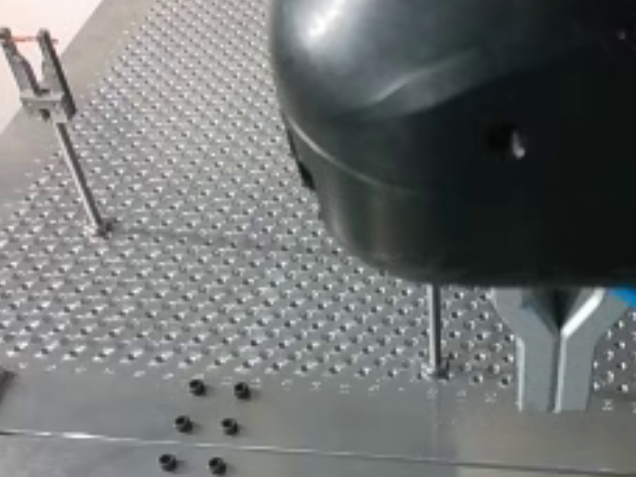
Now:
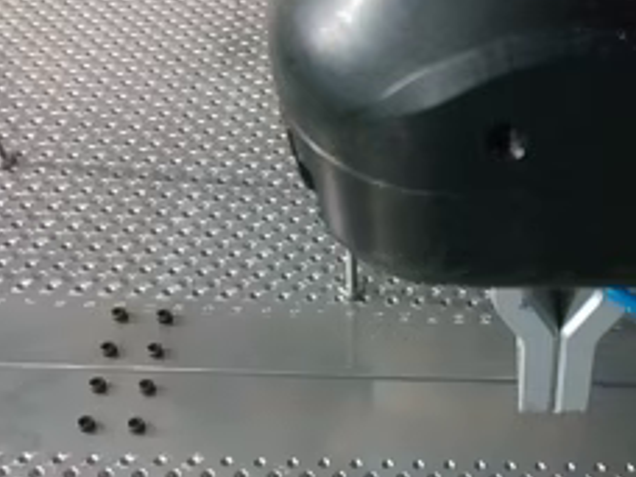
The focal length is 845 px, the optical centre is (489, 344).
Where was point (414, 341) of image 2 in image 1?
[500, 425]
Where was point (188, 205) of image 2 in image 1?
[276, 274]
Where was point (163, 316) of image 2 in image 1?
[240, 390]
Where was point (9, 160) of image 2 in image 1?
[105, 226]
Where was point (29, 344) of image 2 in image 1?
[104, 416]
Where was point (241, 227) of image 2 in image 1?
[326, 297]
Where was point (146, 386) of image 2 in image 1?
[216, 464]
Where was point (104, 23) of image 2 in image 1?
[208, 92]
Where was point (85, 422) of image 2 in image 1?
out of view
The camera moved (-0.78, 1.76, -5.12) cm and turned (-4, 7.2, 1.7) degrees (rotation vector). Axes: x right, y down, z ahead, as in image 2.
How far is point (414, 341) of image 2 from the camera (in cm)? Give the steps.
Same point in image 1: (500, 425)
Lens distortion: small
Without the rotation = (500, 425) rotated by (4, -7.2, -1.7) degrees = (395, 367)
Parallax in y = 367 - 341 = 26 px
Pixels from centre = 367 - 344 = 23 px
Depth = (focal length * move down - pixels from centre * move ahead) / parallax = (845 * 1.76 - 23 * (-5.12)) / 26 = (1487.2 - (-117.76)) / 26 = 1604.96 / 26 = 61.7 cm
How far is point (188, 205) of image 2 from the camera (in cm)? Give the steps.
Same point in image 1: (276, 274)
Lens distortion: small
Without the rotation = (276, 274) rotated by (4, -7.2, -1.7) degrees = (153, 218)
Parallax in x = 153 - 188 = -35 px
Pixels from centre = 153 - 489 = -336 px
Depth = (focal length * move right - pixels from centre * move ahead) / parallax = (845 * (-0.78) - (-336) * (-5.12)) / (-35) = (-659.1 - 1720.32) / (-35) = -2379.42 / (-35) = 68.0 cm
